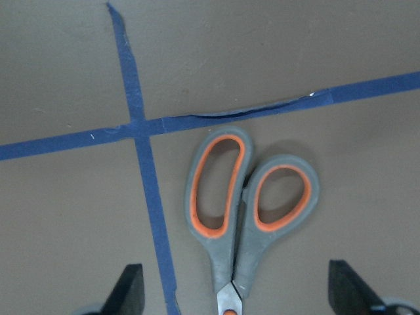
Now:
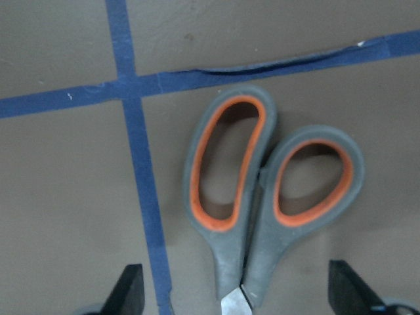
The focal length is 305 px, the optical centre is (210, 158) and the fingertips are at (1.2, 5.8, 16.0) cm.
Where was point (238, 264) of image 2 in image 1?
[229, 263]
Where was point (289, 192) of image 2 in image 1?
[266, 205]
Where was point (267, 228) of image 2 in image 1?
[250, 234]
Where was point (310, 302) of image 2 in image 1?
[286, 291]
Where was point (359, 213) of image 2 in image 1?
[318, 219]
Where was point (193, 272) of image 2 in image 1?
[194, 273]
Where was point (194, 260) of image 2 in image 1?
[195, 262]
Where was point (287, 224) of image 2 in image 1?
[265, 230]
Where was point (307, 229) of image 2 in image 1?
[280, 233]
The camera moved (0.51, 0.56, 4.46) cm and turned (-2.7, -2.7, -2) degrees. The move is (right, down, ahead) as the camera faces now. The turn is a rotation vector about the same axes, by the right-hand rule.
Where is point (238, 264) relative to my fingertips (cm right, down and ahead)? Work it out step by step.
Same point in image 1: (229, 263)
Lens distortion: small
Without the rotation = (229, 263) rotated by (2.7, 2.7, 2) degrees = (240, 248)
Disparity in y = 248 - 264 = -16 px
Pixels from centre = 248 - 158 = 90 px
Depth = (focal length * move down - pixels from centre * move ahead) / disparity = (305 * 0.56 - 90 * 4.46) / (-16) = (170.8 - 401.4) / (-16) = -230.6 / (-16) = 14.4 cm
Right of the camera = (x - centre x) * depth / focal length = (238 - 210) * 14.4 / 305 = 1.3 cm
Down from the camera = (y - centre y) * depth / focal length = (264 - 158) * 14.4 / 305 = 5.0 cm
From the fingertips = (right, down, depth) - fingertips = (1.3, 5.0, 14.4) - (1.2, 5.8, 16.0) = (0.1, -0.8, -1.6) cm
Between the fingers? yes
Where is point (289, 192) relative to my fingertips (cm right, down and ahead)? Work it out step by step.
Same point in image 1: (266, 205)
Lens distortion: small
Without the rotation = (266, 205) rotated by (2.7, 2.7, 2) degrees = (279, 193)
Disparity in x = 279 - 289 = -10 px
Pixels from centre = 279 - 210 = 69 px
Depth = (focal length * move right - pixels from centre * move ahead) / disparity = (305 * 0.51 - 69 * 4.46) / (-10) = (155.55 - 307.74) / (-10) = -152.19 / (-10) = 15.2 cm
Right of the camera = (x - centre x) * depth / focal length = (289 - 210) * 15.2 / 305 = 3.9 cm
Down from the camera = (y - centre y) * depth / focal length = (192 - 158) * 15.2 / 305 = 1.7 cm
From the fingertips = (right, down, depth) - fingertips = (3.9, 1.7, 15.2) - (1.2, 5.8, 16.0) = (2.7, -4.1, -0.8) cm
Between the fingers? no
